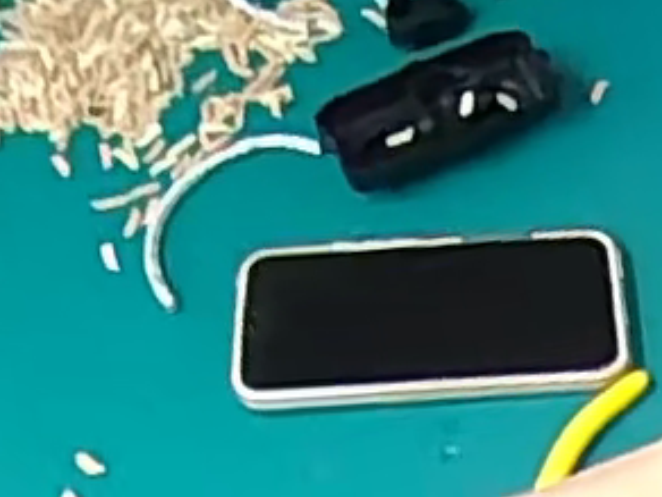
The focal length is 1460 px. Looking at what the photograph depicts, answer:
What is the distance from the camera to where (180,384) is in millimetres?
624

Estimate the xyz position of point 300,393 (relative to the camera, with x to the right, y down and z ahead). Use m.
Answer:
(-0.012, 0.059, 0.603)

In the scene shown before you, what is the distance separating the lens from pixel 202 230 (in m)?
0.674

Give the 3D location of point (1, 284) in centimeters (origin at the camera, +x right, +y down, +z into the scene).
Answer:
(-14.6, 1.7, 67.7)

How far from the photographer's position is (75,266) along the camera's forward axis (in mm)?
682

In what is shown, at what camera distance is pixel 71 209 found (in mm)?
696

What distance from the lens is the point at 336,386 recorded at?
0.600 meters

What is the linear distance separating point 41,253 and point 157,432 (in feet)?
0.386

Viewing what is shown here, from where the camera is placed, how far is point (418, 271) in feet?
2.088

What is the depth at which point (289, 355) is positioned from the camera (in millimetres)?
612

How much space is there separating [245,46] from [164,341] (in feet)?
0.567

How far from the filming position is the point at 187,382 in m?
0.624

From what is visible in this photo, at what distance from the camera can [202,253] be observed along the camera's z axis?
26.22 inches

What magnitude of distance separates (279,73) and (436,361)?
0.629 feet

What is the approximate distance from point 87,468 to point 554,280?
0.682 feet

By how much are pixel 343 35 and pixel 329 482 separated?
24.4cm

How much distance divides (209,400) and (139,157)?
0.147 meters

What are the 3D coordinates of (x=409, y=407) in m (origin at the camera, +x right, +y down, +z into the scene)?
(0.032, 0.065, 0.597)
